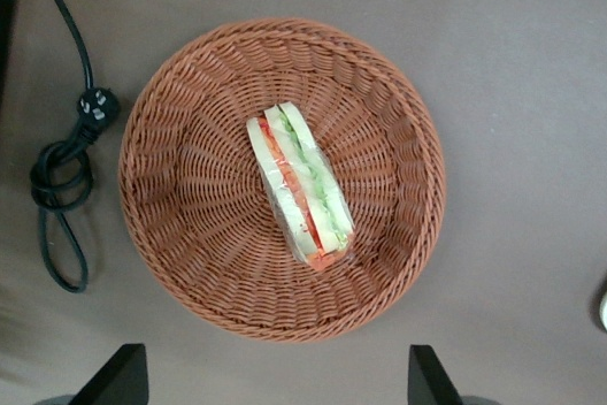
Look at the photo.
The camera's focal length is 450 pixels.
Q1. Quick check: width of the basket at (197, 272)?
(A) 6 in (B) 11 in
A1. (B) 11 in

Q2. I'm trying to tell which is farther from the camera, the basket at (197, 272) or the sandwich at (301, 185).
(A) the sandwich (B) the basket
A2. (B) the basket

